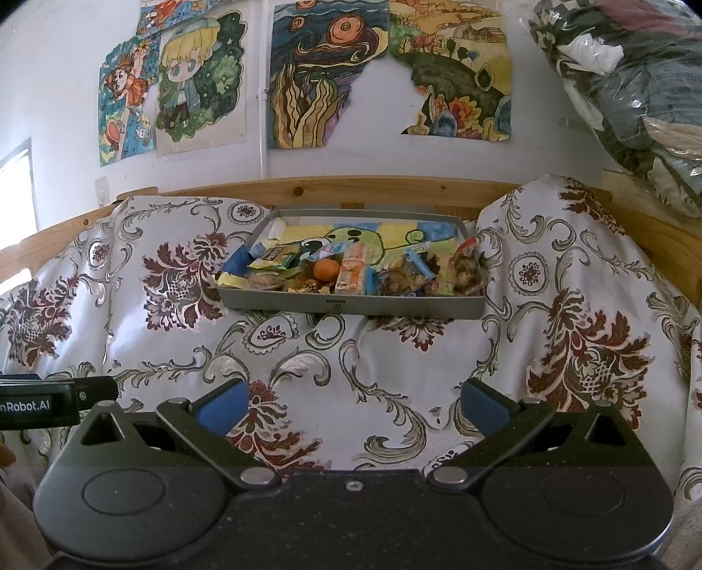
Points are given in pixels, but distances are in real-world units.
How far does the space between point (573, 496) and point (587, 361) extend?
30.9 cm

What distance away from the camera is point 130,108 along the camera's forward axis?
621 millimetres

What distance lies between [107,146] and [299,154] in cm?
61.3

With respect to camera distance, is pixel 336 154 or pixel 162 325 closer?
pixel 162 325

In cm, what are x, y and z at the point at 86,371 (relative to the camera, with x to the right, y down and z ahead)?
(-35.2, 9.0, 31.5)

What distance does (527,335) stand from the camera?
34.2 centimetres

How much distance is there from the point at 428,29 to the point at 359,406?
0.74m

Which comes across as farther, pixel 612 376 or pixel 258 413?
pixel 258 413

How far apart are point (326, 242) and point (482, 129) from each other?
0.42 m

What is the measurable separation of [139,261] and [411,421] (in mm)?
455

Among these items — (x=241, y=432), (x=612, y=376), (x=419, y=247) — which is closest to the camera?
(x=612, y=376)

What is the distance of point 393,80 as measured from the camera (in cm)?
57.4

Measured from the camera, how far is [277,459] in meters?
0.28

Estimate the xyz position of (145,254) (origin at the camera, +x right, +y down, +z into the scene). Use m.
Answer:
(-0.338, -0.077, 0.447)

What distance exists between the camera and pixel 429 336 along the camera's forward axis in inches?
15.23

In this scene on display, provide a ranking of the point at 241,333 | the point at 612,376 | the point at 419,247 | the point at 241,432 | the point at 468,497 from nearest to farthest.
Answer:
the point at 468,497
the point at 612,376
the point at 241,432
the point at 241,333
the point at 419,247

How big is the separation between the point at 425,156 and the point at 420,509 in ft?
2.30

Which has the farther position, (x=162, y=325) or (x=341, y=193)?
(x=341, y=193)

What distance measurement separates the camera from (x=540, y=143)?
1.929ft

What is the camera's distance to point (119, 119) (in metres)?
0.64

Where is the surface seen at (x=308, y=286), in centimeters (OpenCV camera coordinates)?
(-6.4, -2.2, 44.3)

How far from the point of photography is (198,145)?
662 mm

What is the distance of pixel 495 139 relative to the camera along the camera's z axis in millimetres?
603
